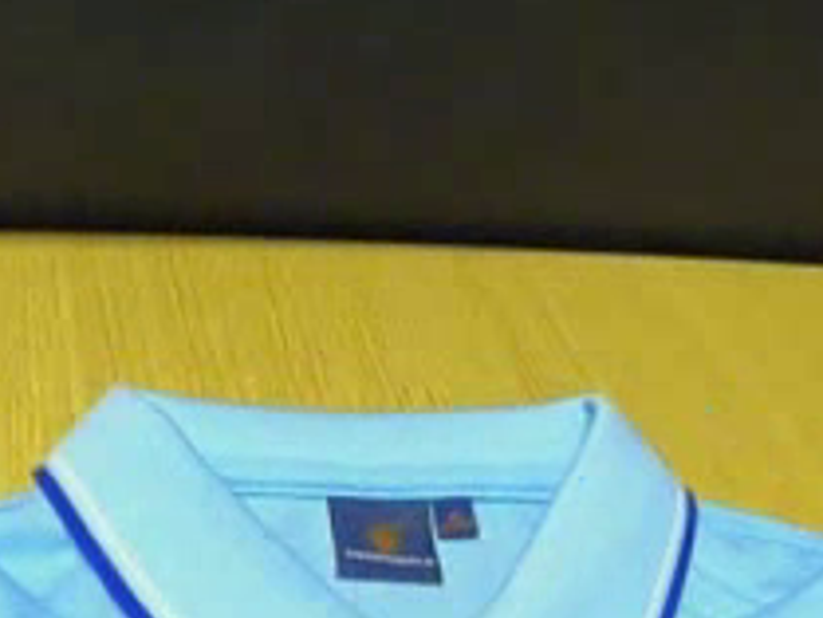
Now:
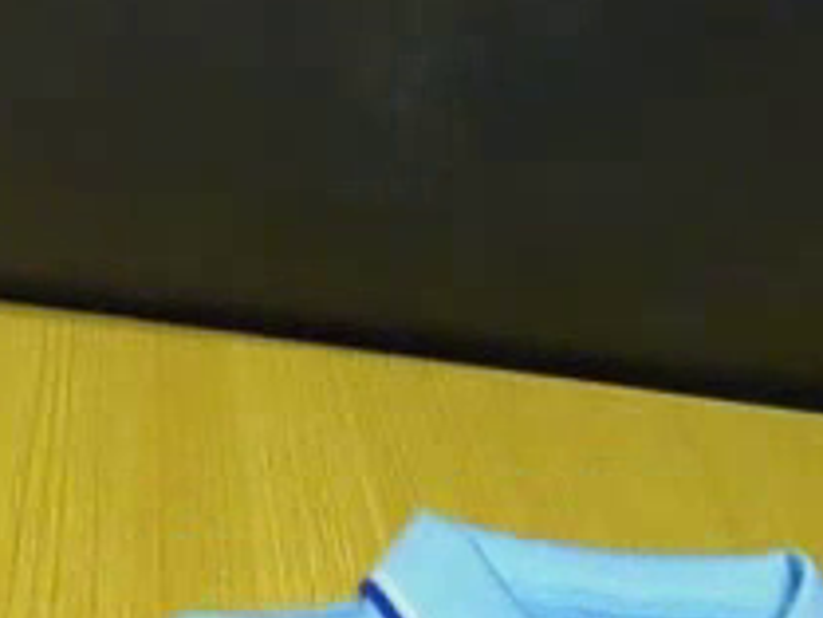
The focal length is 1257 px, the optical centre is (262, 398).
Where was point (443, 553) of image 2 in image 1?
[131, 430]
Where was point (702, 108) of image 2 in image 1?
out of view
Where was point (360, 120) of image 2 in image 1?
out of view
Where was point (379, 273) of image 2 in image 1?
[79, 142]
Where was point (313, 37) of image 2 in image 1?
out of view
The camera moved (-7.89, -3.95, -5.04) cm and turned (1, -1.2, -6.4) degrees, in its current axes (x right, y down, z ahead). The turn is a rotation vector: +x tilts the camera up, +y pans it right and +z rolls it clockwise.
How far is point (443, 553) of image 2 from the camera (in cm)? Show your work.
Match in image 1: (131, 430)
Lens distortion: too large to triangulate
Estimated depth ≈ 35.8 cm
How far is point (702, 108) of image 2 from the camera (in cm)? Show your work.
Match in image 1: out of view, so can't triangulate
Estimated depth ≈ 39.0 cm
